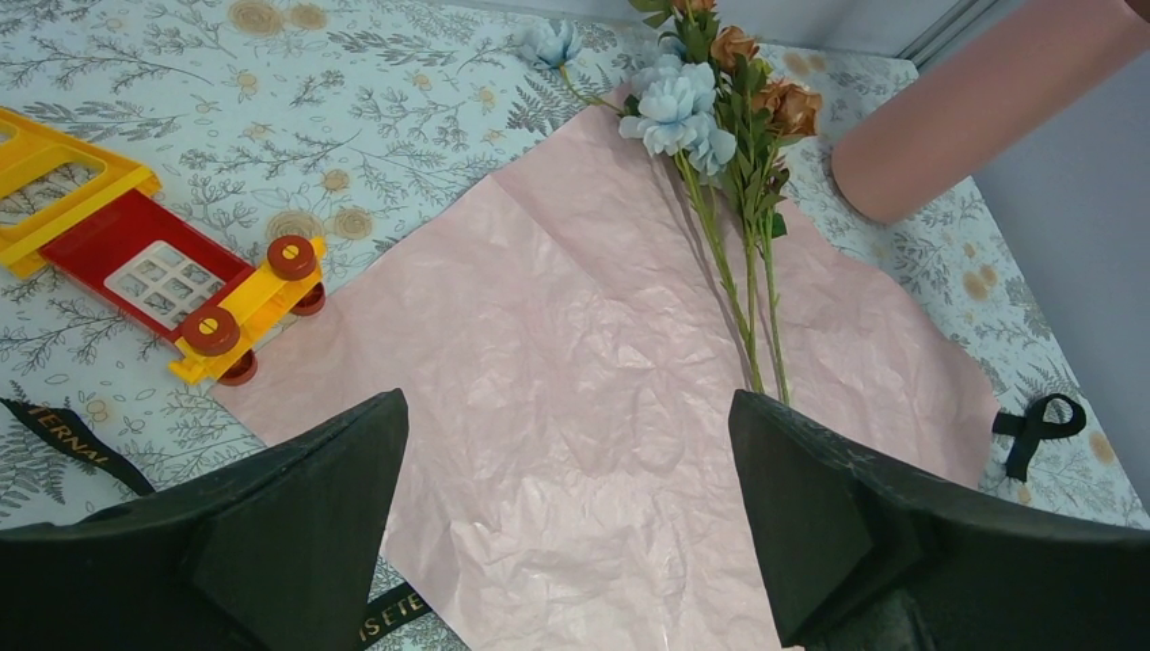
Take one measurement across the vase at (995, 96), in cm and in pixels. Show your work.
True size ≈ 9.8 cm
Endpoints: (963, 50), (1023, 136)
Size in pixels = √((1023 − 963)² + (136 − 50)²) = 105 px
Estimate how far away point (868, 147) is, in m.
0.63
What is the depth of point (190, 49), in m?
0.44
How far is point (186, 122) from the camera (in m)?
0.42
